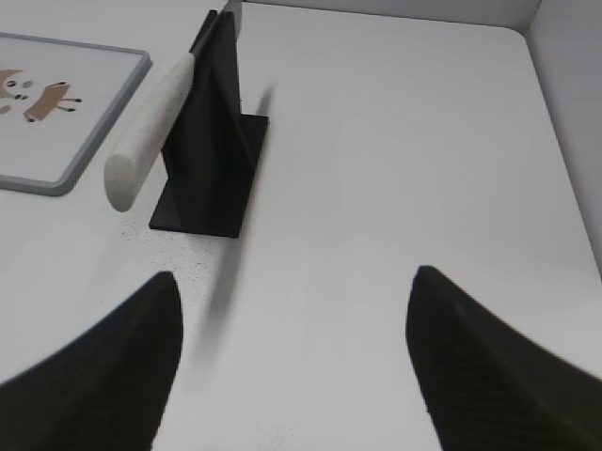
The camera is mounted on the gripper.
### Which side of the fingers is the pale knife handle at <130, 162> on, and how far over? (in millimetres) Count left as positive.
86

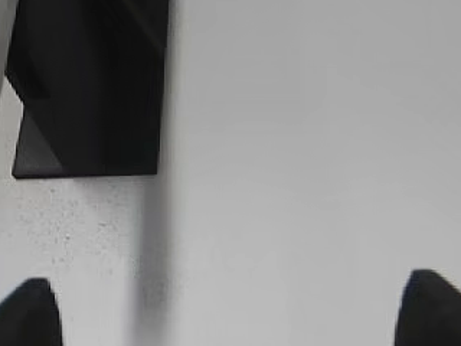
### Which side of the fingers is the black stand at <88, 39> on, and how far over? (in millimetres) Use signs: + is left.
66

